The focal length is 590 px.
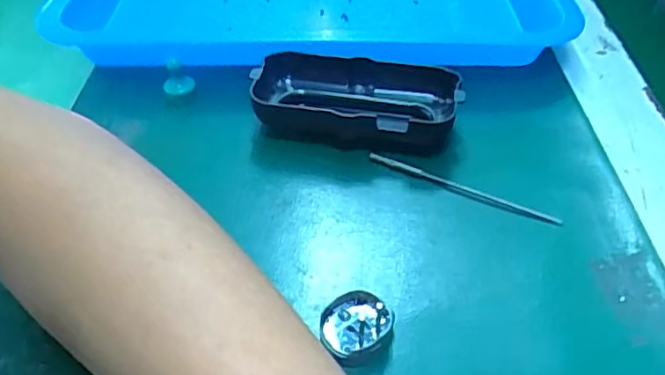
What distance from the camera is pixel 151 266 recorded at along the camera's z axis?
0.178 meters

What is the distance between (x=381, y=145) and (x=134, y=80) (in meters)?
0.166

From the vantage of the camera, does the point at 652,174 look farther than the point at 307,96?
No

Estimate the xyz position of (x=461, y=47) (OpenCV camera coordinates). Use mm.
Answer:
(75, -81, 343)

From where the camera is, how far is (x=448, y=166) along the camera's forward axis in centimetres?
30.2

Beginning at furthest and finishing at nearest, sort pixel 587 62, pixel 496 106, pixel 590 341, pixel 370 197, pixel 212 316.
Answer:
pixel 587 62 > pixel 496 106 > pixel 370 197 > pixel 590 341 > pixel 212 316

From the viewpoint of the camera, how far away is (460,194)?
287 mm

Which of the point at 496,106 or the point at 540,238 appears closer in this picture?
the point at 540,238

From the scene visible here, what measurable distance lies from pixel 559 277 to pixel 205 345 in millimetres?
158

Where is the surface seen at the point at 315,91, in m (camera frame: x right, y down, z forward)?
(-0.010, -0.056, 0.339)

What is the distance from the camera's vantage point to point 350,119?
11.95 inches

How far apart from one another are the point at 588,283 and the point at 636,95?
0.158 meters

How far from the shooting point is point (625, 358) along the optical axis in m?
0.223

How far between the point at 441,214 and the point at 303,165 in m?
0.080

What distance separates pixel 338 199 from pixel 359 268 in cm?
4.5

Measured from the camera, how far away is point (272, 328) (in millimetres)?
176

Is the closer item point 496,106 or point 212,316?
point 212,316

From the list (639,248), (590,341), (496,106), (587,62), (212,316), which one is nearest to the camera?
(212,316)

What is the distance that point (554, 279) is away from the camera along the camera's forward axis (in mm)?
250

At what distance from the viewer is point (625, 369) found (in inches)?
8.68

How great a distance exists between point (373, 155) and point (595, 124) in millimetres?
124

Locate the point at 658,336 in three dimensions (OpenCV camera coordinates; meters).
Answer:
(0.125, 0.057, 0.225)

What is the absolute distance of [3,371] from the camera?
0.222 meters
